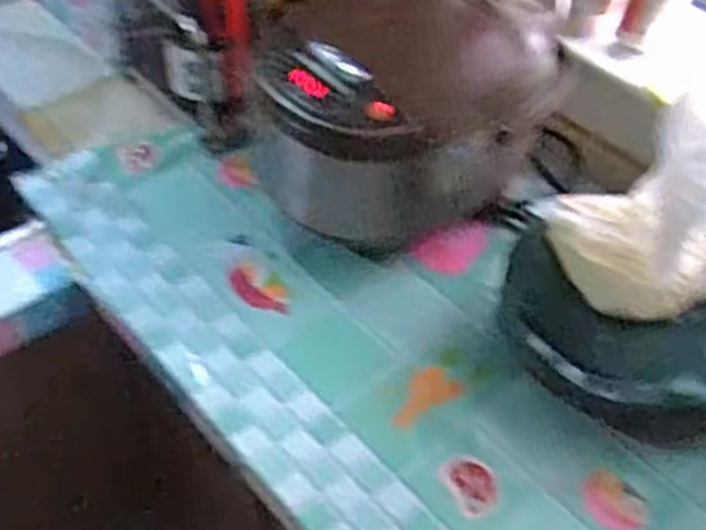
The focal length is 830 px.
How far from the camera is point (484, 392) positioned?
2.822 ft

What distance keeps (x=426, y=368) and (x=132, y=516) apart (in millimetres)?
755

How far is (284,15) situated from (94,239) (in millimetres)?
378

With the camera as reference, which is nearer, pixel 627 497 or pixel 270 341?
pixel 627 497

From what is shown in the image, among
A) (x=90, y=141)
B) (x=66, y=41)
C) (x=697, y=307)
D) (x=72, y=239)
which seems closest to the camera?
(x=697, y=307)

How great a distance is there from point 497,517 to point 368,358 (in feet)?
0.706

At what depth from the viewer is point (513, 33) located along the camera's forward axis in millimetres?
978

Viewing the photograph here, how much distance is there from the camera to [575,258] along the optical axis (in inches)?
33.23

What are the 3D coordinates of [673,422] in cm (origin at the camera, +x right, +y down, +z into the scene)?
(31.7, 15.5, 82.0)

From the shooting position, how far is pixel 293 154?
0.887 metres

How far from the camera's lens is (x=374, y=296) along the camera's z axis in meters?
0.954

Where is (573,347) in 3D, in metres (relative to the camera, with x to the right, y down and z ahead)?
(0.233, 0.088, 0.879)

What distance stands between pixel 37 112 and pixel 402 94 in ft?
1.679

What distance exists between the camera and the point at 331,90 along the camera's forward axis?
2.755 ft

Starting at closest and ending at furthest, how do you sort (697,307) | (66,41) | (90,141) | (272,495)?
(272,495), (697,307), (90,141), (66,41)

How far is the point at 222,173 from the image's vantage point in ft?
3.505

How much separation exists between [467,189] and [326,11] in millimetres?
315

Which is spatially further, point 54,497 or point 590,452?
point 54,497

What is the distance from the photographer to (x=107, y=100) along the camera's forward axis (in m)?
1.166

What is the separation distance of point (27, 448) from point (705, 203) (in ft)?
3.689

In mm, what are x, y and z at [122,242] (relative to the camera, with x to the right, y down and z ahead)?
(-275, -27, 990)

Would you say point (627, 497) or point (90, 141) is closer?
point (627, 497)

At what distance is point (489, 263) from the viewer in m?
0.979
